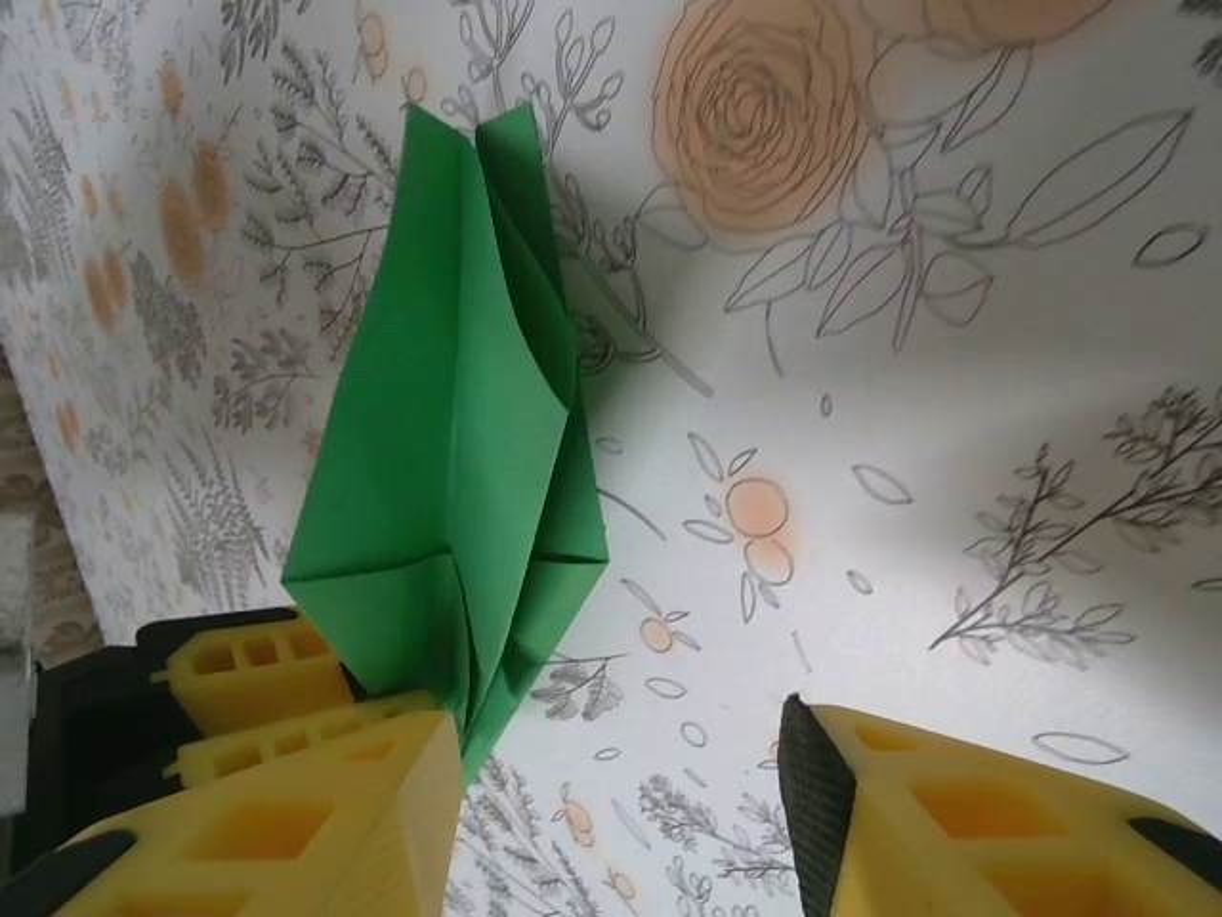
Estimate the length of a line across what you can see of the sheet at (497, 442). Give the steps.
Actual size ≈ 5.3 cm
Opposite edges: (334, 398), (592, 469)
Size in pixels = sqrt((592 - 334)^2 + (469 - 398)^2) = 268 px
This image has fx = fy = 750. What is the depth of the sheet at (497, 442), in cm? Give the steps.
Distance = focal length * actual size / size in pixels = 750 * 5.3 / 268 = 14.8 cm
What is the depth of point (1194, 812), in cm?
9.7
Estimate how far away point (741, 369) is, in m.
0.13
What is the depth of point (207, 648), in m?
0.19
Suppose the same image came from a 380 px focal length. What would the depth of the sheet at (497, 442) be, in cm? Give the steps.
Distance = focal length * actual size / size in pixels = 380 * 5.3 / 268 = 7.5 cm
